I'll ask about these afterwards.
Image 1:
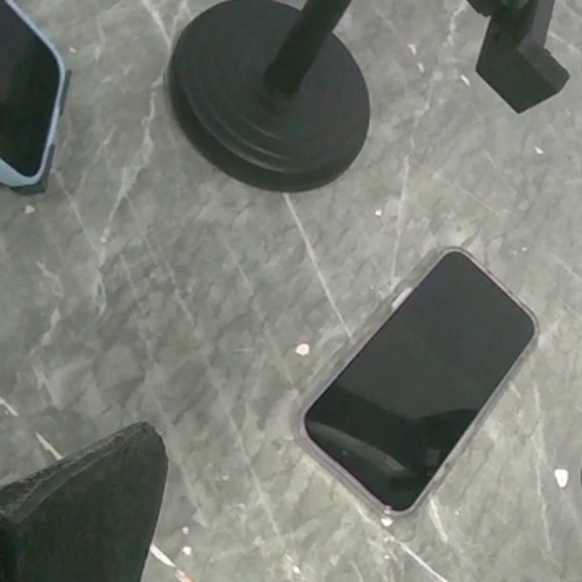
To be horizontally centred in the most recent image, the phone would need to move left.
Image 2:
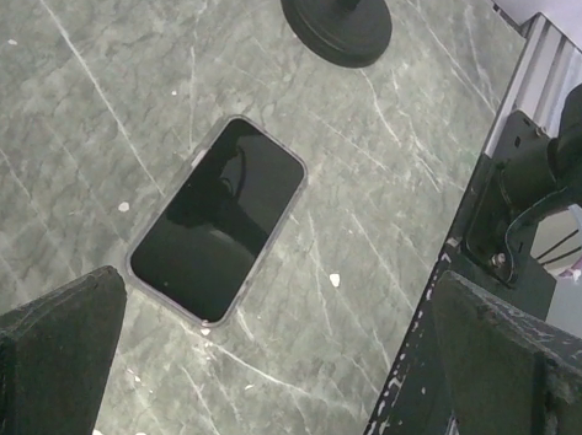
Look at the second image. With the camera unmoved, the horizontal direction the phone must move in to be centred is right.
